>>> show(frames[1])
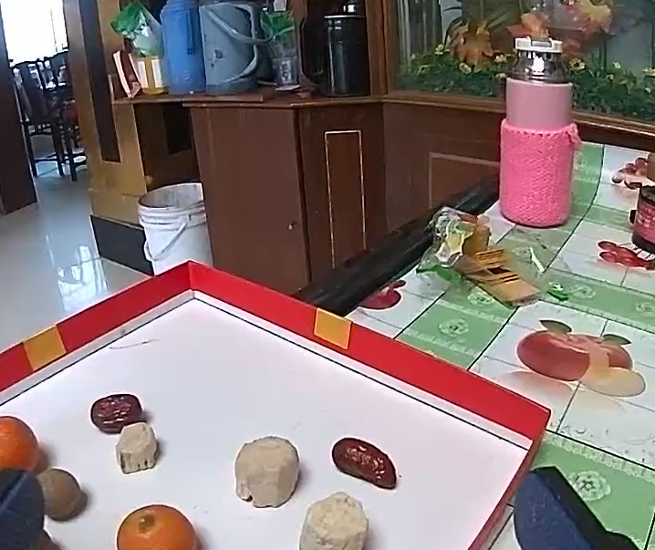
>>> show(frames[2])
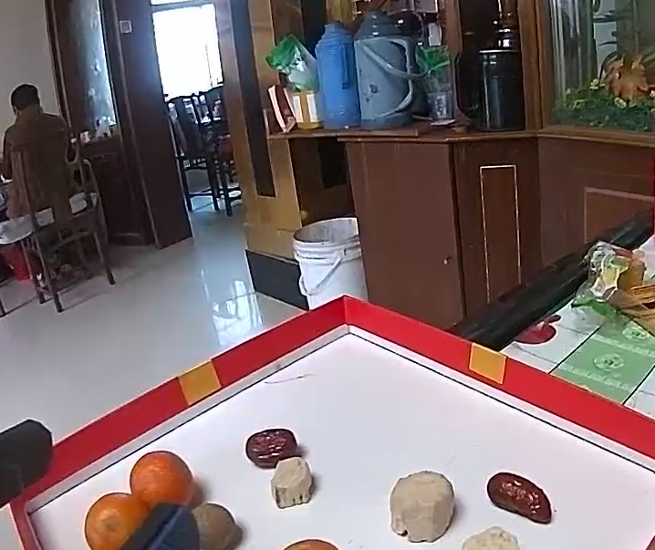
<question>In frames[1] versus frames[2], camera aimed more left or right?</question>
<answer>Right</answer>
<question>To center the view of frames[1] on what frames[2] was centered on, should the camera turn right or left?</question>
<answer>Left</answer>
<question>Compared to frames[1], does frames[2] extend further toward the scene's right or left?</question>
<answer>Left</answer>
